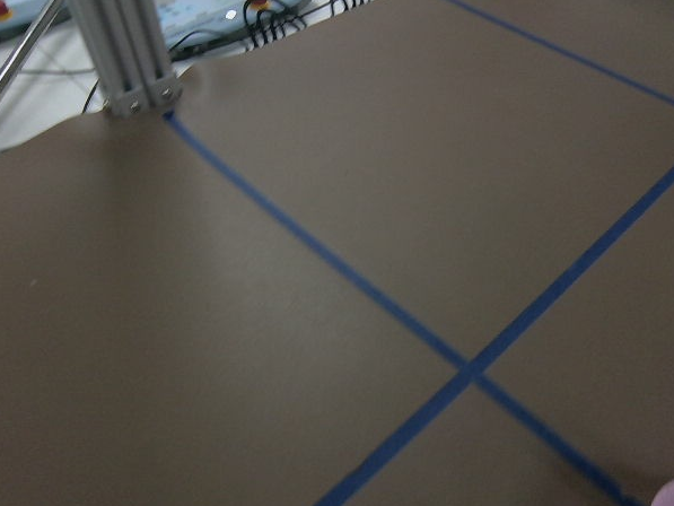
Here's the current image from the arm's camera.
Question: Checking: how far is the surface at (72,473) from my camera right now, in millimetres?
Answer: 291 millimetres

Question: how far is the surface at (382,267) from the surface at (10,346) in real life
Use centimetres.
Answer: 25.6 centimetres

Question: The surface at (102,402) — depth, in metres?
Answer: 0.318 metres

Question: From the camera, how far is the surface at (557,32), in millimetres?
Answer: 634 millimetres

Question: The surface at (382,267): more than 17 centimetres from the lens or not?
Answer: Yes

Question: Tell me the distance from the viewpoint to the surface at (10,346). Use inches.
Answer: 13.4 inches

